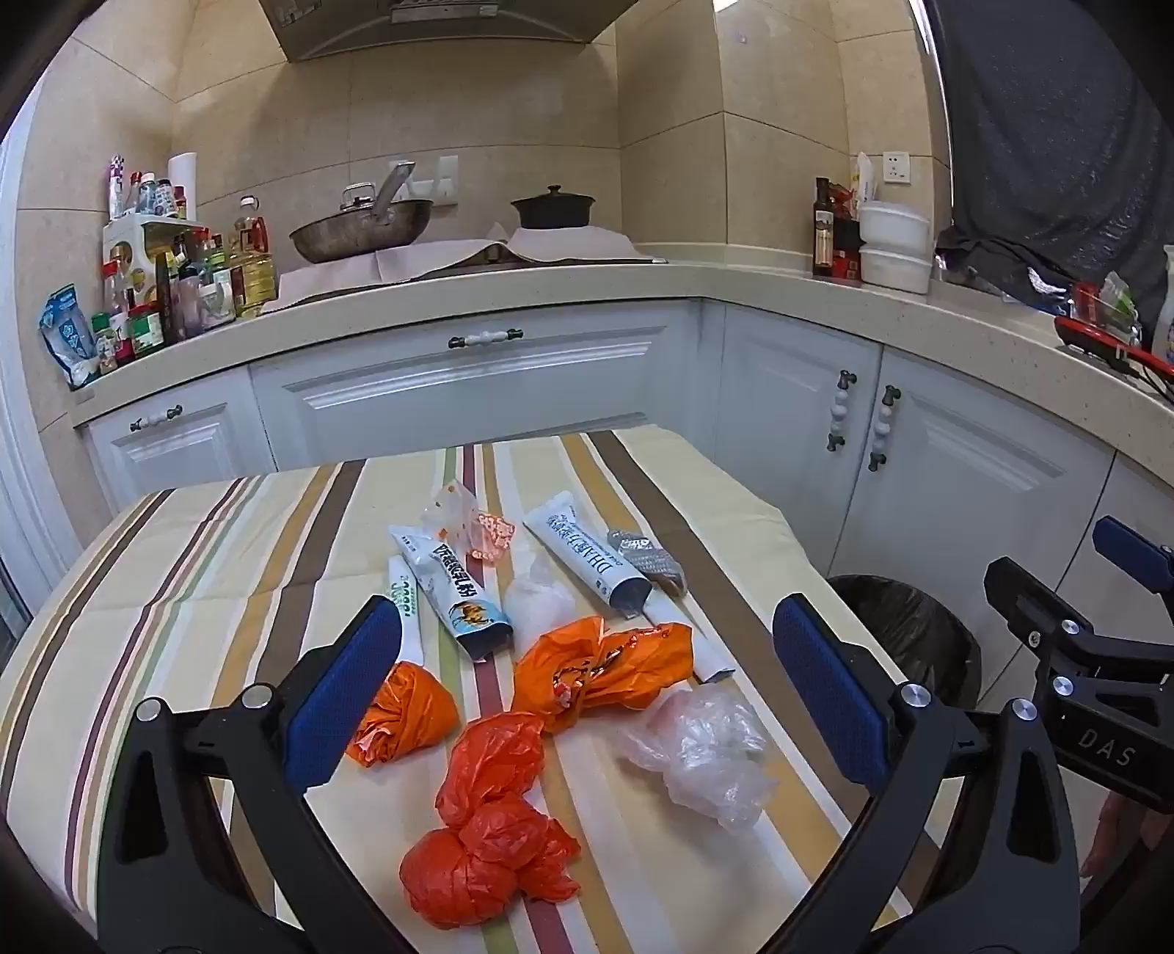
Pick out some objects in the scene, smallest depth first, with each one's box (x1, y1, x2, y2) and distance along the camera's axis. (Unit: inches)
- red plastic bag: [459, 793, 550, 870], 4.6 in
- orange plastic bag: [435, 712, 544, 829], 5.8 in
- clear plastic bag: [613, 685, 778, 831], 6.1 in
- orange plastic bag: [346, 661, 459, 767], 6.8 in
- orange plastic bag: [511, 616, 693, 732], 7.3 in
- white toothpaste tube: [643, 588, 736, 683], 8.6 in
- white toothpaste tube: [389, 525, 512, 660], 8.7 in
- clear plastic bag: [503, 552, 583, 657], 9.0 in
- white toothpaste tube: [524, 491, 652, 617], 9.7 in
- white toothpaste tube: [385, 556, 424, 667], 10.6 in
- gray crumpled packet: [607, 530, 688, 599], 10.9 in
- clear plastic bag: [420, 481, 516, 564], 12.3 in
- black trash bin: [828, 575, 982, 709], 16.9 in
- white plastic container: [859, 200, 930, 259], 27.1 in
- cooking oil bottle: [229, 195, 277, 318], 27.7 in
- white plastic container: [860, 246, 932, 294], 28.8 in
- black cooking pot: [511, 185, 595, 229], 34.1 in

